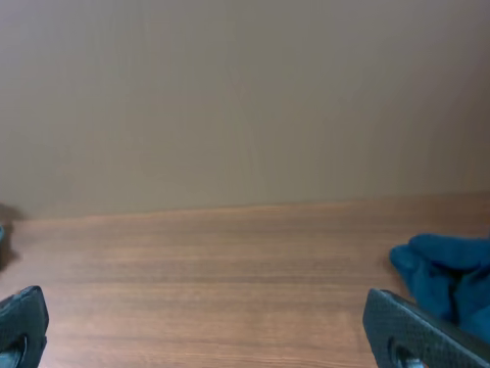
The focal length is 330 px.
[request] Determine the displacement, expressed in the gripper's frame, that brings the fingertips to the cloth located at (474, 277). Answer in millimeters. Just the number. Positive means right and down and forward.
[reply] 247, 140, 176
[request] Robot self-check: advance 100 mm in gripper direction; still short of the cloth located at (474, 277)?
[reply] Yes
